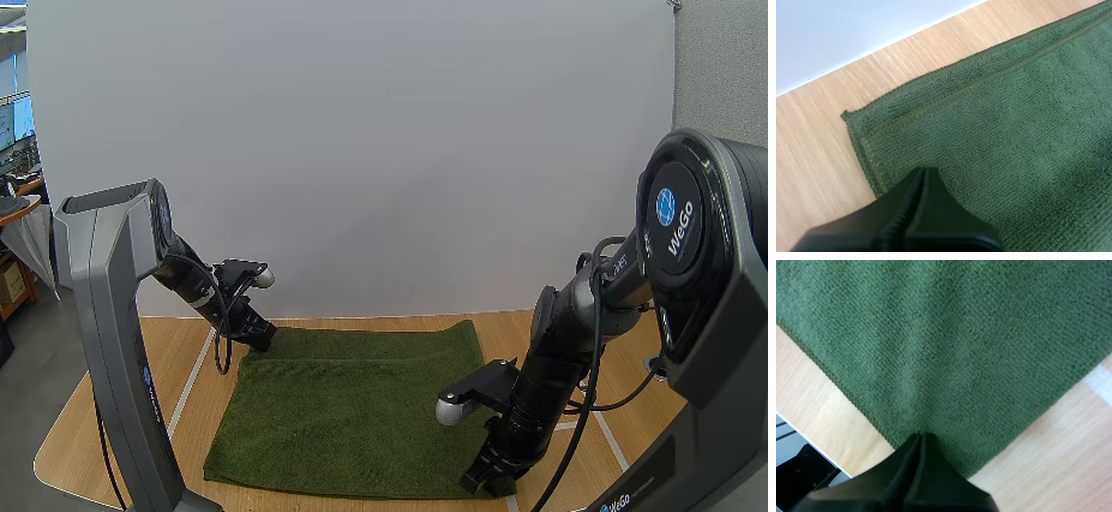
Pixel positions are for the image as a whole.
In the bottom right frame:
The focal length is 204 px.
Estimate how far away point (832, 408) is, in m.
0.128
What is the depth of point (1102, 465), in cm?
11.0
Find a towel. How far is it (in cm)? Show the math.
Location: (960, 338)
Edge pixels: (821, 368), (1092, 368)
Apparent span = 1092 − 821 = 271 px
Real span ≈ 14.2 cm
Distance from the camera = focal length × real span ÷ apparent span = 204 × 14.2 ÷ 271 = 10.7 cm
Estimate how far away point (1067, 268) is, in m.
0.090
